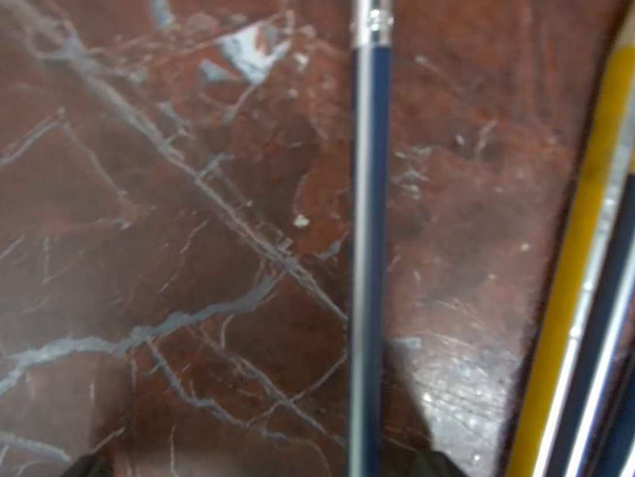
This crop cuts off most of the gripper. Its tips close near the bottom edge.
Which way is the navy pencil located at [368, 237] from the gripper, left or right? Right
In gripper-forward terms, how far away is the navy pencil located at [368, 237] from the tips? 0.5 in
